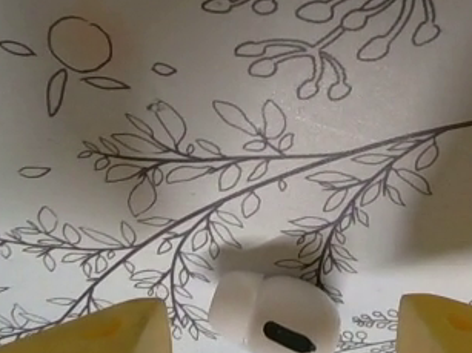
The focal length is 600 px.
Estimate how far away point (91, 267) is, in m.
0.111
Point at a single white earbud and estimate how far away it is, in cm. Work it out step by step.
Pixel: (272, 323)
Opposite edges: (210, 324), (337, 340)
Size in pixels = sqrt((337 - 210)^2 + (340 - 324)^2) = 128 px
True size: about 2.2 cm
Distance from the camera = focal length * true size / size in pixels = 600 * 2.2 / 128 = 10.3 cm
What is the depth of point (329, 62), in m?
0.079
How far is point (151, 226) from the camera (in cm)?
10.2
